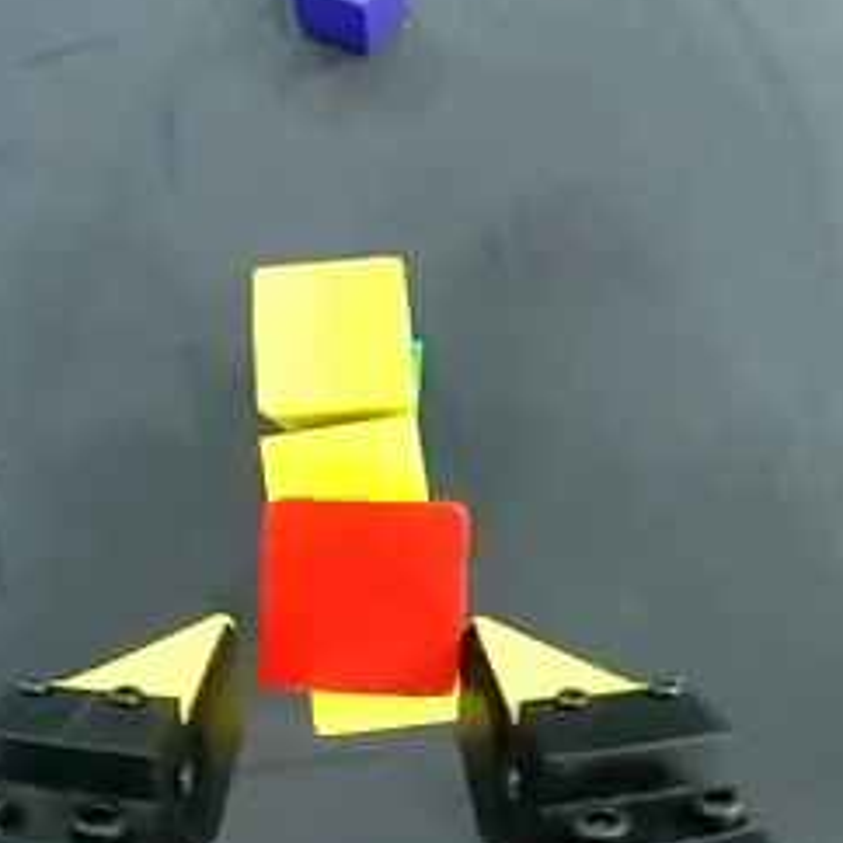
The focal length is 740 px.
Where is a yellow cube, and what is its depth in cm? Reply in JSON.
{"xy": [350, 461], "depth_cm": 13.7}
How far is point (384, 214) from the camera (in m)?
0.24
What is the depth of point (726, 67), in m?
0.24
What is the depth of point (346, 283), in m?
0.14
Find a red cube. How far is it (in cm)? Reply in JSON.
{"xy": [370, 597], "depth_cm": 10.4}
